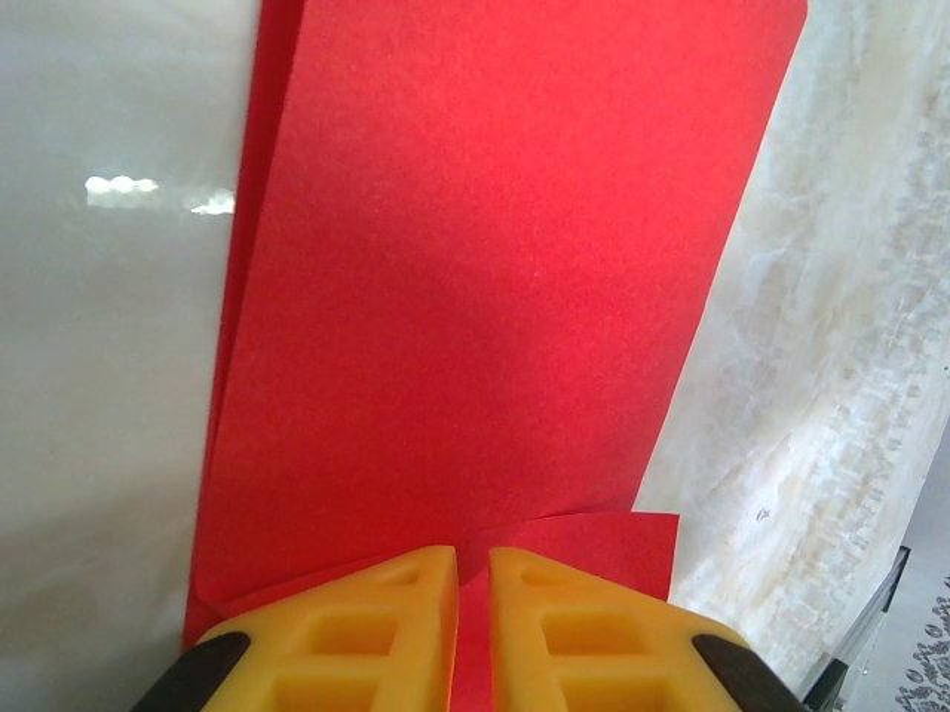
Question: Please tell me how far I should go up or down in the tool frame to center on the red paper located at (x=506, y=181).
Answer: Move 6 centimeters up.

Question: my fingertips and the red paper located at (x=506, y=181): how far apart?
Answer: 6 centimeters away.

